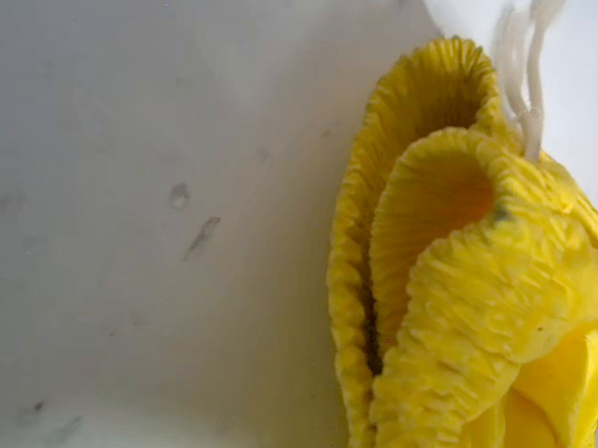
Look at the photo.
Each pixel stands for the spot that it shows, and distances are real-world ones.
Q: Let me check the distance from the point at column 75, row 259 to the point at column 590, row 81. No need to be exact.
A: 12 inches
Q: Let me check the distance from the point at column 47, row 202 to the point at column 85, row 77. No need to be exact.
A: 1 inch
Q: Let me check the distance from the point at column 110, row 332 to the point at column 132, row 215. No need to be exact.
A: 1 inch
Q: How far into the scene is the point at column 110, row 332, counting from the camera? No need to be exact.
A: 4 inches
